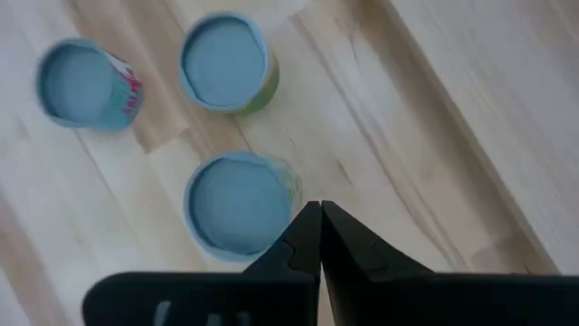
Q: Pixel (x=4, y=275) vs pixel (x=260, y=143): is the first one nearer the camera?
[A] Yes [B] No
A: B
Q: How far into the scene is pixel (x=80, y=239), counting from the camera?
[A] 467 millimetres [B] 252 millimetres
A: B
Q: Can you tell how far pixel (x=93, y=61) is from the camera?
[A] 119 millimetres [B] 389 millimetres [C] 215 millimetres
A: C
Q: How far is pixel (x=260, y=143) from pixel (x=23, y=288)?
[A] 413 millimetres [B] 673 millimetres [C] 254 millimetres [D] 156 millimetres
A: C
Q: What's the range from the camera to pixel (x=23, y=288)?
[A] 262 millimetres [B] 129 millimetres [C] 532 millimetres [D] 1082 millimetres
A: A
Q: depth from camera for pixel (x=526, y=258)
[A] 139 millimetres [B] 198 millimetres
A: B
